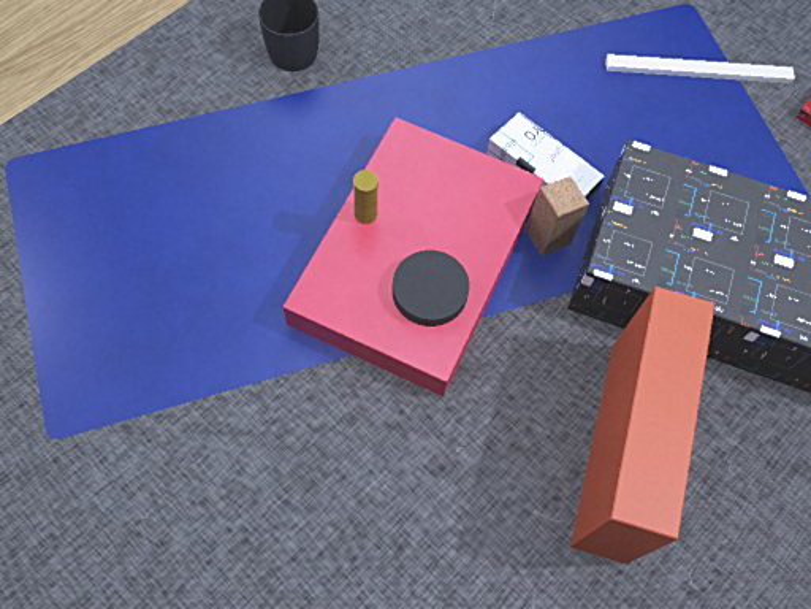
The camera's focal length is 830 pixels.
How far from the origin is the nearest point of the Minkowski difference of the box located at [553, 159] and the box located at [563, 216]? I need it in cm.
0.8

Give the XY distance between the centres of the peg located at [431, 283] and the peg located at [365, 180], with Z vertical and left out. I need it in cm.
7.5

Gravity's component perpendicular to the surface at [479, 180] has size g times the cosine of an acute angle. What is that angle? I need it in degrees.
0

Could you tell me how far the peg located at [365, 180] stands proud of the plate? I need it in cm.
4.4

